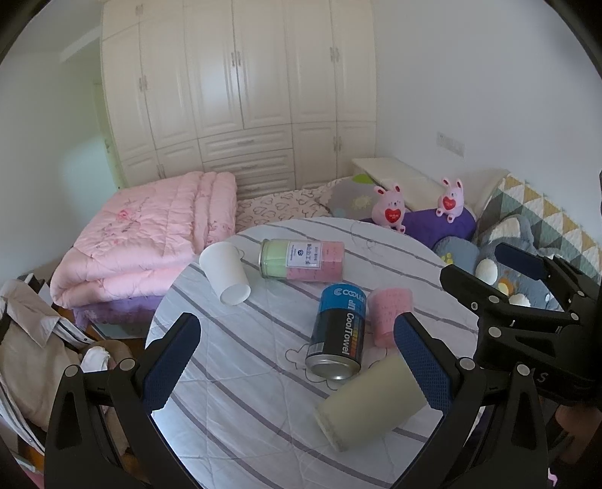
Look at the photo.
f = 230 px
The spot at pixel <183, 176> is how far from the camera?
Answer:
1358 mm
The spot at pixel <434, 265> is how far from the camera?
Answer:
399 mm
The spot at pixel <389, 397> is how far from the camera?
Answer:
173 mm
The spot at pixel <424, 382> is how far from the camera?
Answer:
71 mm
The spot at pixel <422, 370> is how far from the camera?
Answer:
75 mm
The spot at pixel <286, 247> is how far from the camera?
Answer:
365 mm
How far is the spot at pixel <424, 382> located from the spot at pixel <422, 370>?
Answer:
5 mm
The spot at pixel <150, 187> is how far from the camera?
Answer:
1265 mm
